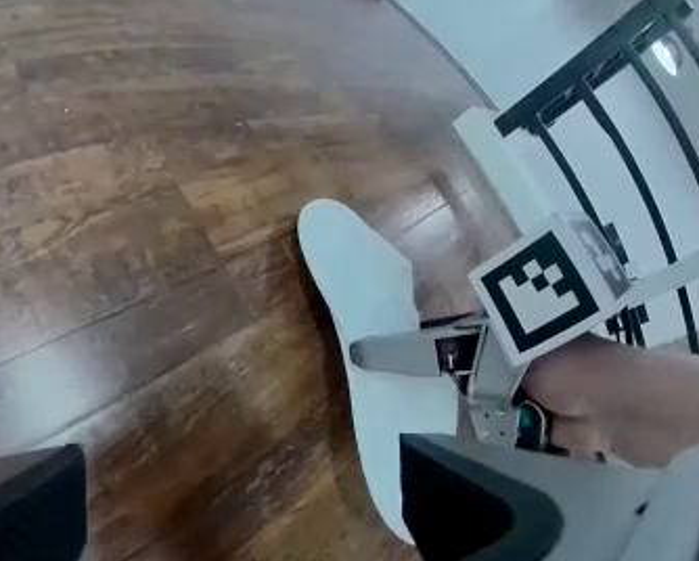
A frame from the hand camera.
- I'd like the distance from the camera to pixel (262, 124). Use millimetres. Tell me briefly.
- Around 411 millimeters.
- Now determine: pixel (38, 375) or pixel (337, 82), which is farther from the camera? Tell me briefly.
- Pixel (337, 82) is the more distant one.
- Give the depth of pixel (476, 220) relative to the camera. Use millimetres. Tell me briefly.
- The depth is 819 millimeters.
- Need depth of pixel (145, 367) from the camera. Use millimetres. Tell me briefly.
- Approximately 201 millimeters.
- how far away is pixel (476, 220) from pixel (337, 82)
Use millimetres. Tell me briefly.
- They're about 462 millimeters apart.
